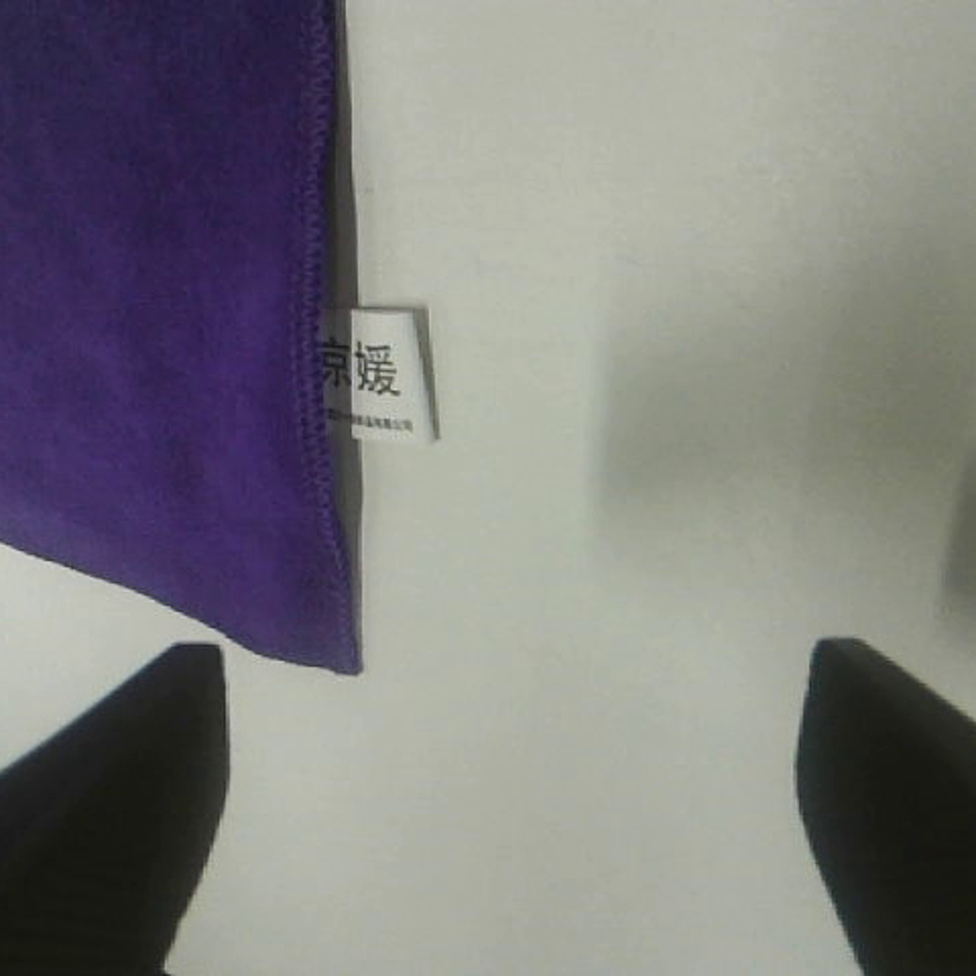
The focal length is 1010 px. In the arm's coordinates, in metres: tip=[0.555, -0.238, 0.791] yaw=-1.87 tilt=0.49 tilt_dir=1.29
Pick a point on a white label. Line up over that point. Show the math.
White label: pixel (375, 377)
Where the gripper would land: (666, 536)
Gap right in the image: about -0.058 m
Gap up in the image: about 0.018 m
Image right, in the arm's axes = (cos(yaw), sin(yaw)) = (cos(-1.87), sin(-1.87)) = (-0.295, -0.956)
Image up, in the arm's axes = (-sin(yaw), cos(yaw)) = (0.956, -0.295)
Move = gap right * image right + gap up * image up = -0.058 * (-0.295, -0.956) + 0.018 * (0.956, -0.295) = (0.034, 0.050) m
Goal = tip + move = (0.555, -0.238) + (0.034, 0.050) = (0.589, -0.188) m
Distance to move = sqrt(0.034^2 + 0.050^2) = 0.060 m
Lined up before the move (within 0.02 m)? 0.060 >= 0.02, so no
